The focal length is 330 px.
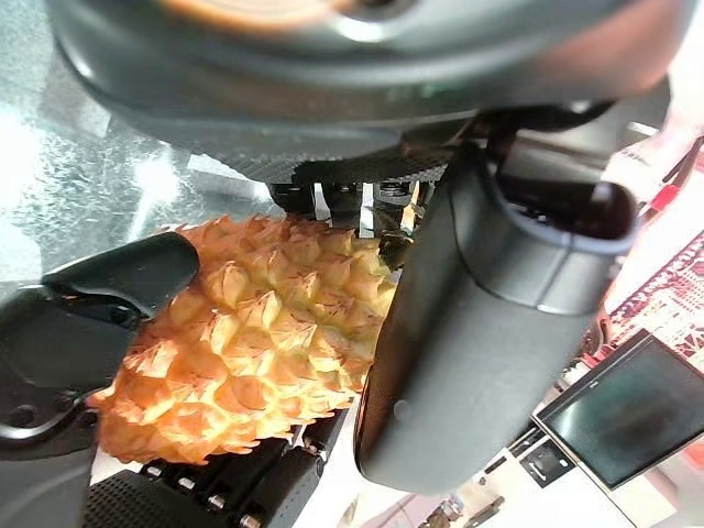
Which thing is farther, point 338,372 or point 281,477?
point 281,477

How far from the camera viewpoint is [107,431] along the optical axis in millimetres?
106

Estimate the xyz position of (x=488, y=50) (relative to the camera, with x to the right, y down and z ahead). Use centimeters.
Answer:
(1.6, -2.9, 4.3)

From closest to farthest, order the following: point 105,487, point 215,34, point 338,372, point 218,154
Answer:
point 215,34 < point 218,154 < point 338,372 < point 105,487

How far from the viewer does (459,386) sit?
6.6cm

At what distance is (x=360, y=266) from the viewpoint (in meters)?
0.103

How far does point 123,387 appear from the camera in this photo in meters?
0.098

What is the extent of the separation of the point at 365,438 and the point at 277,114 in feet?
0.254

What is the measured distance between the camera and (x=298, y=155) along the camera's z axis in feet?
0.207

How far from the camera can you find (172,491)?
127mm

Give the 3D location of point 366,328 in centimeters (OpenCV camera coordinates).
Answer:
(0.0, 1.5, 9.8)

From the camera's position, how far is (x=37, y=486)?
6.8cm

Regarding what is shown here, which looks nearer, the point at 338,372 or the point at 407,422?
the point at 407,422

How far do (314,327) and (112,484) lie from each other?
0.109 meters

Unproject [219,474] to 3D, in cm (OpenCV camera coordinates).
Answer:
(-5.9, 7.8, 13.4)

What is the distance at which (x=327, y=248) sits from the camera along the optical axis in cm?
10.8

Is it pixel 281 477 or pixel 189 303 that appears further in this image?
pixel 281 477

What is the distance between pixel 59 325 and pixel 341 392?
0.068 metres

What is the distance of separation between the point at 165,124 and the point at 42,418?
0.064m

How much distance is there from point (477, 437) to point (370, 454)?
0.029 m

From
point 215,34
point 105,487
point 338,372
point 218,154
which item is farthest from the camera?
point 105,487

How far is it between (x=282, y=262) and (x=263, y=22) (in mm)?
67

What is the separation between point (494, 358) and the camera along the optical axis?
61mm
